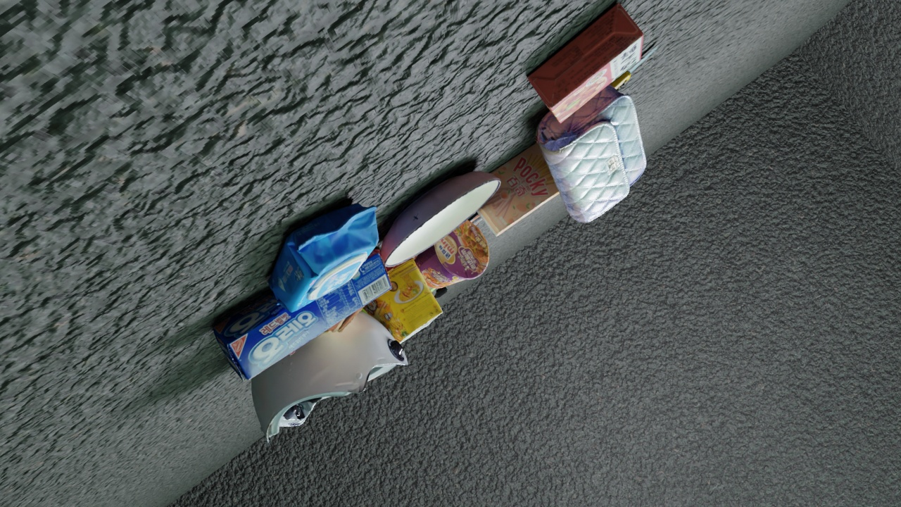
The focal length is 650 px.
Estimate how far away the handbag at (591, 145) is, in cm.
89.5
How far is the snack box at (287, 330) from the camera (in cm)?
76.1
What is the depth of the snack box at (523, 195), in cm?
97.8
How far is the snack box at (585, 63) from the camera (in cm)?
69.4
